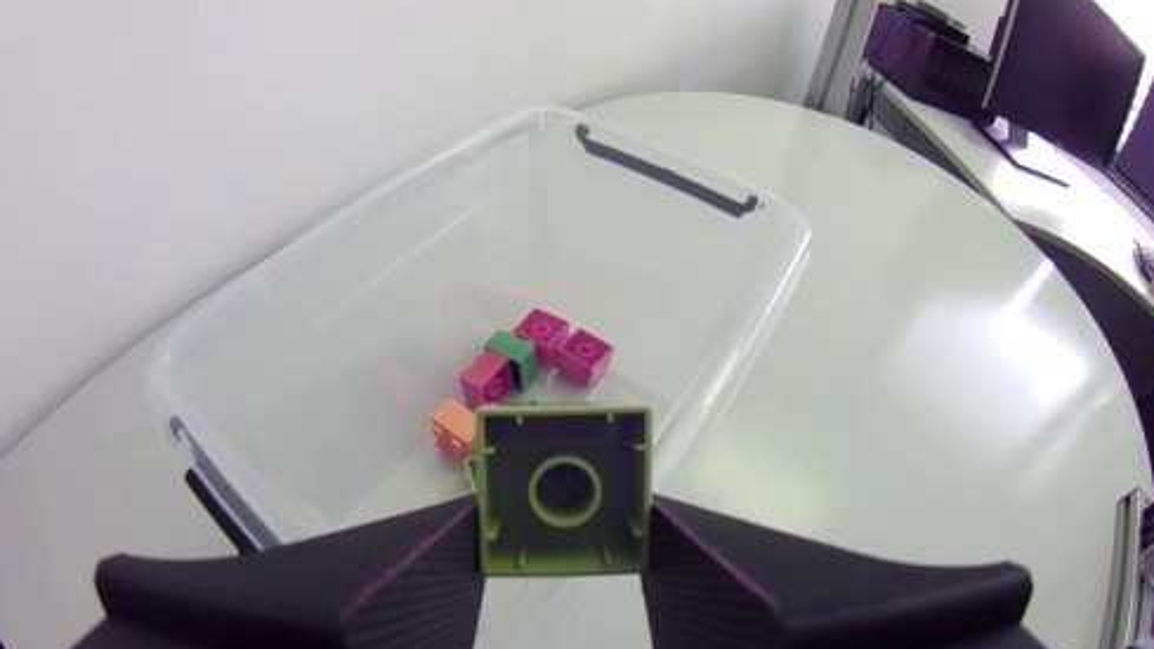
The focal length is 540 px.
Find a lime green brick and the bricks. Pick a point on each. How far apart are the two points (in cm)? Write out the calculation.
Lime green brick: pixel (565, 480), depth: about 10.1 cm
Bricks: pixel (522, 366), depth: about 36.7 cm
Offset across the image: about 3.5 cm
Depth offset = 36.7 - 10.1 = 26.6 cm
Straight-line distance = sqrt(offset across the image^2 + depth offset^2) = sqrt(3.5^2 + 26.6^2) = 26.8 cm
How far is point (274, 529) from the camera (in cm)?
14.5
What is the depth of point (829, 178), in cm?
64.9
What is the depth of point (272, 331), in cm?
21.7
